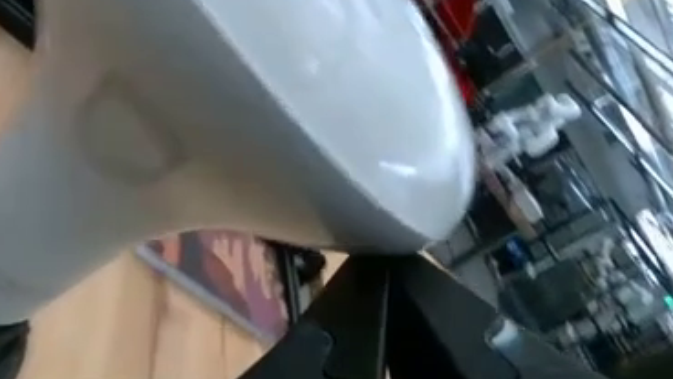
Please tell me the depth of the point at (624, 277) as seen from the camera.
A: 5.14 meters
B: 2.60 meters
A

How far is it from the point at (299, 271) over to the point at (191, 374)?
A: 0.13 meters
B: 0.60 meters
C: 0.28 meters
C

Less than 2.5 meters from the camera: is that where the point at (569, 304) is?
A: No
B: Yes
A

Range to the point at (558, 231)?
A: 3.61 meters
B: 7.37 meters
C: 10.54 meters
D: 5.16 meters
D

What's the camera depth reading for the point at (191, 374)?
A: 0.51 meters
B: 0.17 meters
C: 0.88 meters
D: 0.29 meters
A

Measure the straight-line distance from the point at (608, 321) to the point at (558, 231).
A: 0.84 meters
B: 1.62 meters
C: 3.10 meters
A

